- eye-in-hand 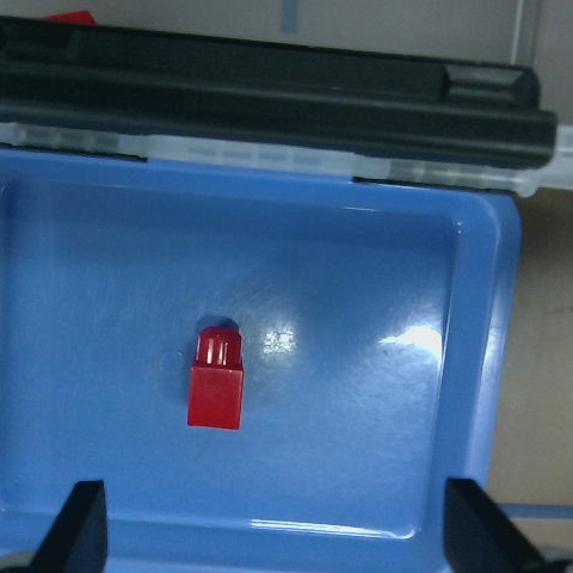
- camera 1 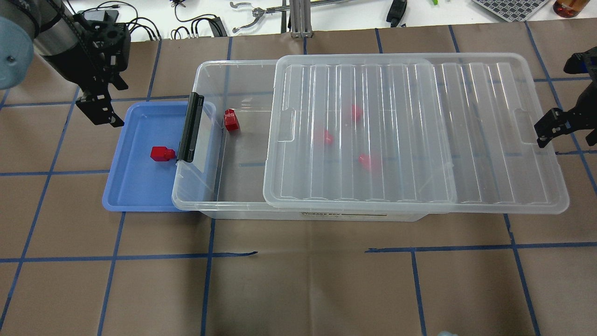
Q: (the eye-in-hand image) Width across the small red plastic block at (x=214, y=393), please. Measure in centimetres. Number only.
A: 3.1
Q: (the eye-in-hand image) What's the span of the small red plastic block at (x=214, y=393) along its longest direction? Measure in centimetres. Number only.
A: 6.2
